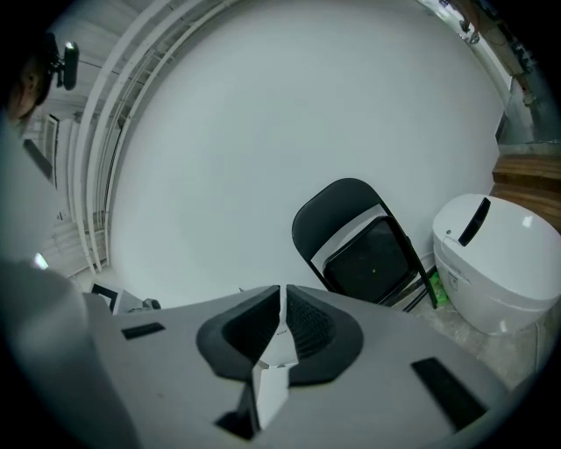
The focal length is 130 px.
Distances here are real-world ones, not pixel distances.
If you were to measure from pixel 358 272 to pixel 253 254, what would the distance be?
570 millimetres

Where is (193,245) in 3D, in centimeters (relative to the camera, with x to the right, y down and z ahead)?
(-64.4, 19.3, 86.9)

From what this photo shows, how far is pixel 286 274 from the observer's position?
2.506 feet

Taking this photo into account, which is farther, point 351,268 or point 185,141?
point 185,141

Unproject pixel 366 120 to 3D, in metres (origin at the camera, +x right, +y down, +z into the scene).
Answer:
(0.425, -0.489, 0.494)

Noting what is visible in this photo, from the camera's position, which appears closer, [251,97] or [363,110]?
[363,110]

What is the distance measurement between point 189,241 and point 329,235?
94.3 cm

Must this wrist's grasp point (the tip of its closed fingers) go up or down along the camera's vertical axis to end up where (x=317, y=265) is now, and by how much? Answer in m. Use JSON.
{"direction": "down", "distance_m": 0.166}

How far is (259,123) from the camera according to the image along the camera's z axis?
59.4 centimetres

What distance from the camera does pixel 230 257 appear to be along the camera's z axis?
0.818 meters

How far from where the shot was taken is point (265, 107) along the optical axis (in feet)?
1.863

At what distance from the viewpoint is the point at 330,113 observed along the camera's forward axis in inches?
20.52

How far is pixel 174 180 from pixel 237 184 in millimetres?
526

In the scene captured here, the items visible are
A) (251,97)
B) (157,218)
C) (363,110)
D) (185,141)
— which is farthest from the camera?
(157,218)

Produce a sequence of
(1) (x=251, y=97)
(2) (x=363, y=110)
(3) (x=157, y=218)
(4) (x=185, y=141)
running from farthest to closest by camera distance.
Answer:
(3) (x=157, y=218) > (4) (x=185, y=141) > (1) (x=251, y=97) > (2) (x=363, y=110)

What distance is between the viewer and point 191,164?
723 millimetres

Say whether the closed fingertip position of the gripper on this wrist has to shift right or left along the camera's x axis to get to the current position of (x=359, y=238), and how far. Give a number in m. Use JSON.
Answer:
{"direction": "right", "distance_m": 0.351}

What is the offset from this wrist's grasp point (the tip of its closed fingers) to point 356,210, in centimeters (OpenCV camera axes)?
(34.3, -9.3, 43.4)

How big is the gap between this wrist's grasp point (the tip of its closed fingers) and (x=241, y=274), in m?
0.829

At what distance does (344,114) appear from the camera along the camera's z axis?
1.669ft

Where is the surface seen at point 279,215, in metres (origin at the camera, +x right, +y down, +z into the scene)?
(-0.007, -0.024, 0.688)

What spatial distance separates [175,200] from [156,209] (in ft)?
1.008

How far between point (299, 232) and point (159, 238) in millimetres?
1239

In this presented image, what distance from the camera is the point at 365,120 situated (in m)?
0.496

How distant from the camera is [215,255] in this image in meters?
0.843

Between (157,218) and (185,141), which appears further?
(157,218)

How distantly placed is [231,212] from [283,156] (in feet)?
1.374
